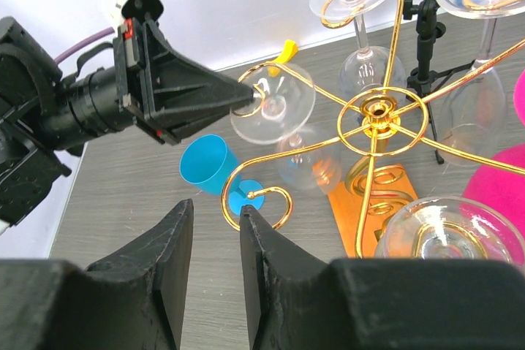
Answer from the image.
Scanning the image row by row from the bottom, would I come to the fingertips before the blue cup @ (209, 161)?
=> Yes
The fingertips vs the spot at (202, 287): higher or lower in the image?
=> Higher
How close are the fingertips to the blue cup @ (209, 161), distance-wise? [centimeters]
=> About 38.4 cm
